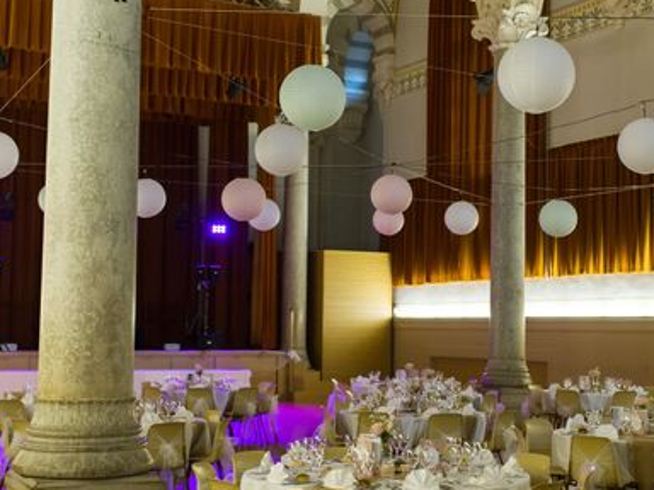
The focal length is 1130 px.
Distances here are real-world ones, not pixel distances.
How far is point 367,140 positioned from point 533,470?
18333 millimetres

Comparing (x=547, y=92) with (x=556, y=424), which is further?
(x=556, y=424)

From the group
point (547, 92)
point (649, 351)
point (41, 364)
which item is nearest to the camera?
point (41, 364)

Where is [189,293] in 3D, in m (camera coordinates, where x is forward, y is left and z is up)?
(22.60, 2.72, -0.97)

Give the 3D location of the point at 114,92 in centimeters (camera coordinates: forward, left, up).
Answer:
(636, 118, 85)

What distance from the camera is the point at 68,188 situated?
623cm

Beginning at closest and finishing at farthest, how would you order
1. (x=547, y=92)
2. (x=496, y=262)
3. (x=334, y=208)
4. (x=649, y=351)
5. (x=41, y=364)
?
(x=41, y=364) → (x=547, y=92) → (x=496, y=262) → (x=649, y=351) → (x=334, y=208)

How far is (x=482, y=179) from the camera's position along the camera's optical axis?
65.5 ft

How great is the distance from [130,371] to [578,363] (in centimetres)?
1205

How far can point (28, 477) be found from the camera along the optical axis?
20.2 ft

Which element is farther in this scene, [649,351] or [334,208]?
[334,208]

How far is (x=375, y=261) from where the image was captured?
2228cm

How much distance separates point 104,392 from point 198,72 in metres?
12.6

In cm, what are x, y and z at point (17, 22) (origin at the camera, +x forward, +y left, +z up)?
(1618, 435, 313)

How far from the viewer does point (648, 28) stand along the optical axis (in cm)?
1673

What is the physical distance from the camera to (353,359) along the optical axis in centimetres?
2147

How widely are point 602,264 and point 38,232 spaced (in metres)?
10.7

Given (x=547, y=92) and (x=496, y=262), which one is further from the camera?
(x=496, y=262)

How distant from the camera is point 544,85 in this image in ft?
27.3

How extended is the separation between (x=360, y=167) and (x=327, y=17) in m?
3.97

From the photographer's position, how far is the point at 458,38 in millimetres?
20726

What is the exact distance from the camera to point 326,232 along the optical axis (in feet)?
79.9

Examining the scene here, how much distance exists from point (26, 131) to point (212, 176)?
3.54 m
